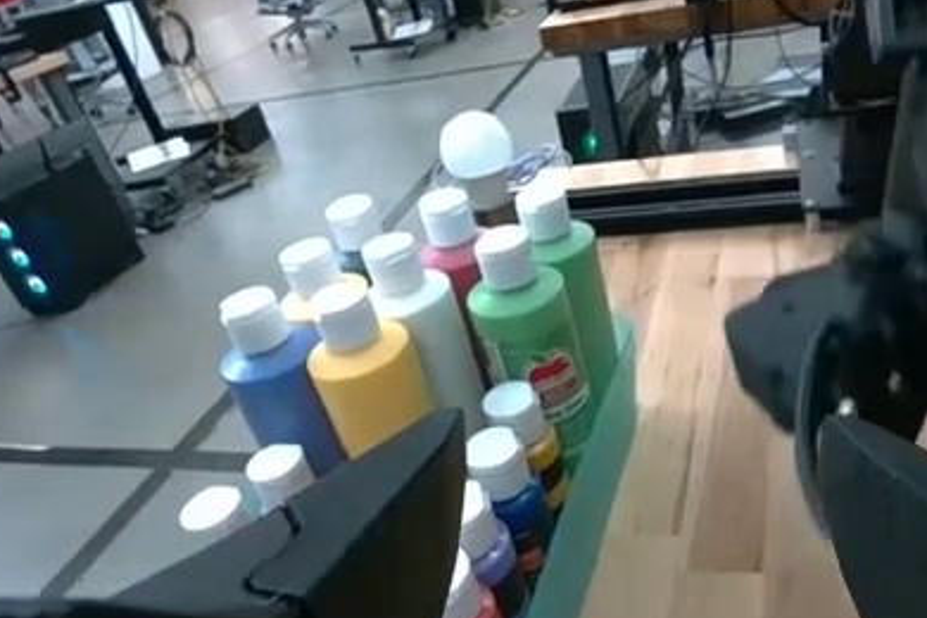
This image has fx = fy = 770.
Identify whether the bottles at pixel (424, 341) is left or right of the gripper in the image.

left

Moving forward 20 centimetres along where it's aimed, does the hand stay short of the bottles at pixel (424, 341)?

yep

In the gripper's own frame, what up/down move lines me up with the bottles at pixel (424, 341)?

down: 8.4 centimetres

